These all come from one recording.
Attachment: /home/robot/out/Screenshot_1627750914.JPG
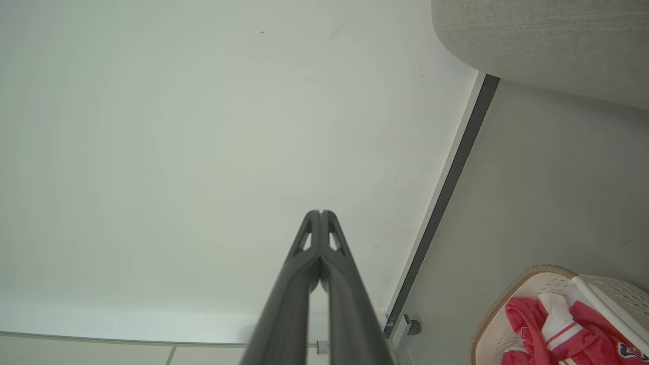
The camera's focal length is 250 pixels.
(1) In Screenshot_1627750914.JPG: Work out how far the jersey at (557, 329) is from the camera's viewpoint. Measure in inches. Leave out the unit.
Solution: 13.3
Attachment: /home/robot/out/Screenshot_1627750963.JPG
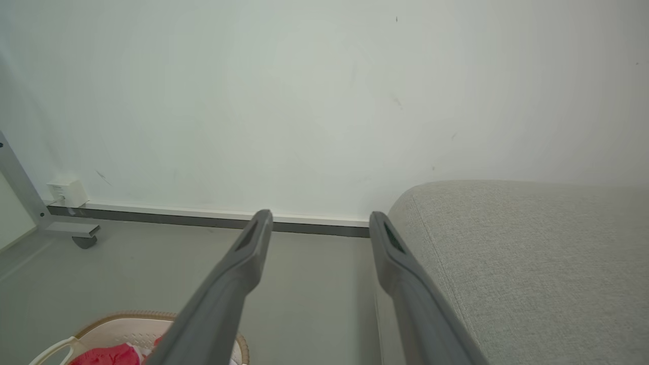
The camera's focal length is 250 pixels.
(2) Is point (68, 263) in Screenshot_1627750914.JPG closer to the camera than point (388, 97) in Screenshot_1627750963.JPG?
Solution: nope
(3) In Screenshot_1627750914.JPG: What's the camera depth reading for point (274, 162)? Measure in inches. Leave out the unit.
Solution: 27.6
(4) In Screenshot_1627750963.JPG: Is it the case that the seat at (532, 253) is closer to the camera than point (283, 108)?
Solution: yep
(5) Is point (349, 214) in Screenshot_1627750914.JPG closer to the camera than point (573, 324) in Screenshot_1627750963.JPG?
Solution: nope
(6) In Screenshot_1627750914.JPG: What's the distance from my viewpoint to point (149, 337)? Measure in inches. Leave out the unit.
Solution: 43.5
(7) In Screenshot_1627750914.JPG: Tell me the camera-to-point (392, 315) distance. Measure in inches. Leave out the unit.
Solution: 43.3
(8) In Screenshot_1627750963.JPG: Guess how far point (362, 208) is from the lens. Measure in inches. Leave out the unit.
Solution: 30.0
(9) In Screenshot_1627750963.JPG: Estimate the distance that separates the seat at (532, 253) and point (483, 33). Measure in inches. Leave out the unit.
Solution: 19.2
